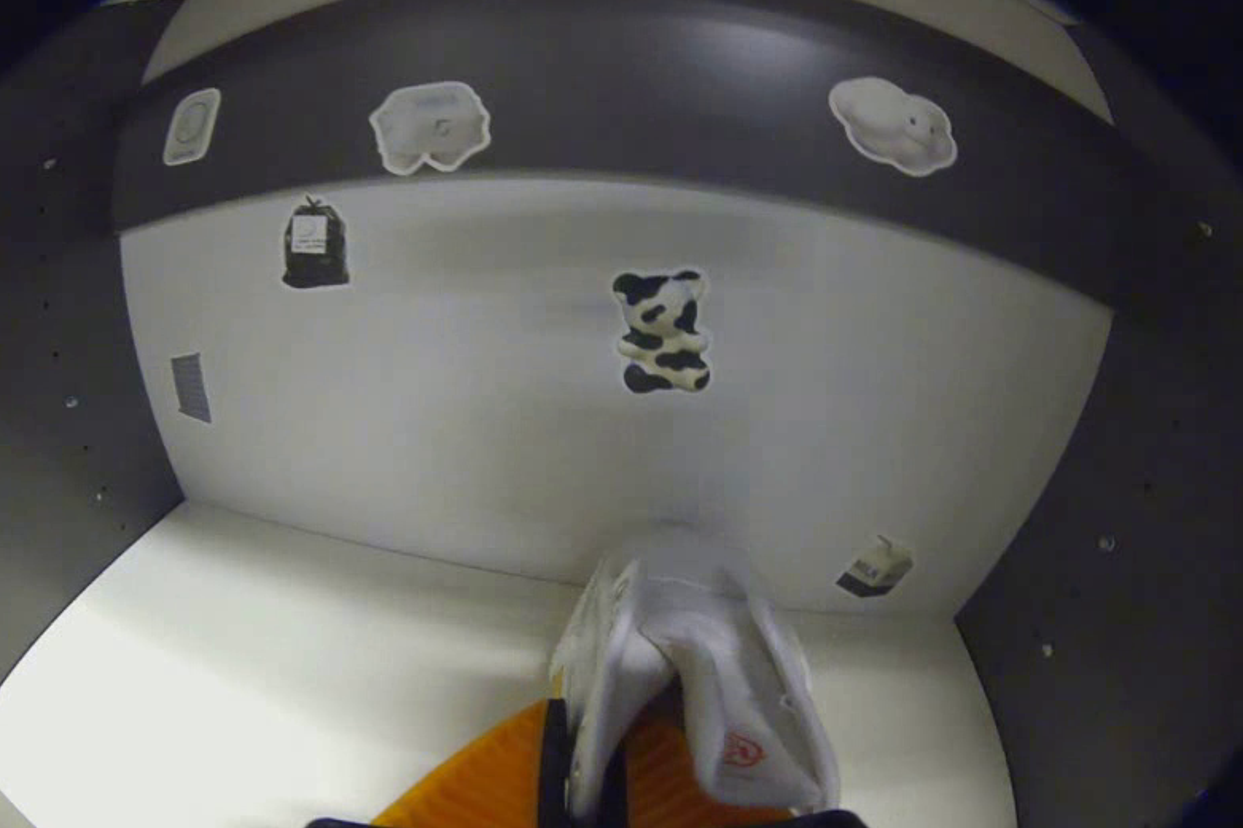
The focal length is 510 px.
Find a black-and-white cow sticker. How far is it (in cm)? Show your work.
Location: (659, 344)
Edge pixels: (625, 332), (702, 330)
Apparent size = sqrt((702 - 625)**2 + (332 - 330)**2) = 77 px
Physical size ~ 2.6 cm
Distance = focal length * physical size / apparent size = 510 * 2.6 / 77 = 17.2 cm
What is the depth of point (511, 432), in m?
0.201
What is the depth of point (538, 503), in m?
0.220
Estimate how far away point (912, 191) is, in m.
0.117
